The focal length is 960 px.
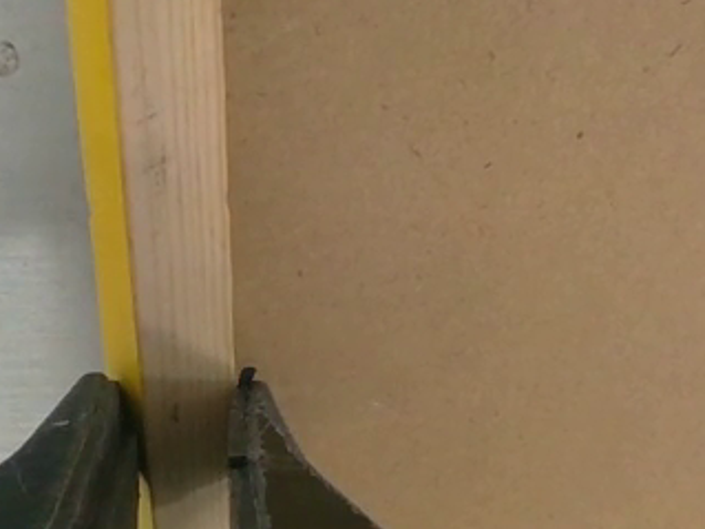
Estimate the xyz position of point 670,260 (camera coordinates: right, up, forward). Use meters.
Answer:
(0.063, 0.001, 0.202)

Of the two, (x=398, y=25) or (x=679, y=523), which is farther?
(x=679, y=523)

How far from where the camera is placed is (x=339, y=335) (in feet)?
0.540

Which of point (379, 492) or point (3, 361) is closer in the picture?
point (379, 492)

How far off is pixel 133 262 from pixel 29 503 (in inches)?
1.57

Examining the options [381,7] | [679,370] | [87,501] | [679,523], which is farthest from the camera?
[679,523]

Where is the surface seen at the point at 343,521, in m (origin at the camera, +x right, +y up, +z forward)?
(-0.001, -0.024, 0.088)

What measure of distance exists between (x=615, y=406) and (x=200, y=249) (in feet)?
0.391

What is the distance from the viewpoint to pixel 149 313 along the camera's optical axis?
12.3cm

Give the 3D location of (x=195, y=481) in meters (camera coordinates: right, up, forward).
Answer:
(-0.023, -0.031, 0.135)

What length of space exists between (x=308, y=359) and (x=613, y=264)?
6.6 centimetres

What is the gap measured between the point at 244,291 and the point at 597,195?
72mm

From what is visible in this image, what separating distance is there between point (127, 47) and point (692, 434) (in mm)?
169

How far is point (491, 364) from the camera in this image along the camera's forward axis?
186mm

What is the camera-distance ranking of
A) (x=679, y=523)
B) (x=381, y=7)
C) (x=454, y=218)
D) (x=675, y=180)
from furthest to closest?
1. (x=679, y=523)
2. (x=675, y=180)
3. (x=454, y=218)
4. (x=381, y=7)

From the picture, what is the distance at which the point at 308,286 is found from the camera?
158mm

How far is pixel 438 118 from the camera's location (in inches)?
6.30

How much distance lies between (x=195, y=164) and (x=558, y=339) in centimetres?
9.8

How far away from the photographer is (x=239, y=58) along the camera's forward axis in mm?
137

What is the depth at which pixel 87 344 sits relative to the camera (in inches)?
8.40

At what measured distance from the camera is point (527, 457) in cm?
20.1

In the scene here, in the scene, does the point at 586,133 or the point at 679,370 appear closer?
the point at 586,133

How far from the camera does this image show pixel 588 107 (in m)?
0.176
